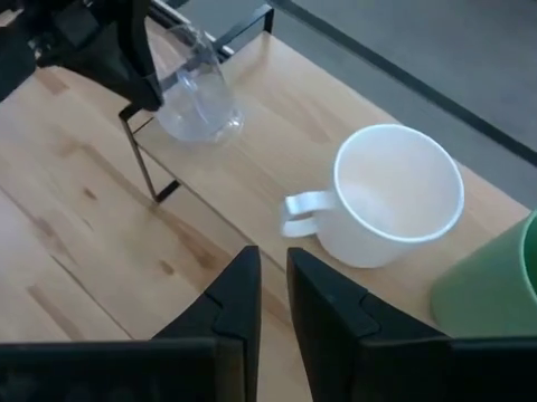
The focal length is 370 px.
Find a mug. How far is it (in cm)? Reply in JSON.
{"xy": [396, 195], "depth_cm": 27.5}
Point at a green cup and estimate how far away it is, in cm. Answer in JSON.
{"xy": [518, 268], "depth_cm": 18.2}
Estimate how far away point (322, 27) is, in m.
1.80
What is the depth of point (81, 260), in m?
0.44
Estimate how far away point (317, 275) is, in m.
0.09
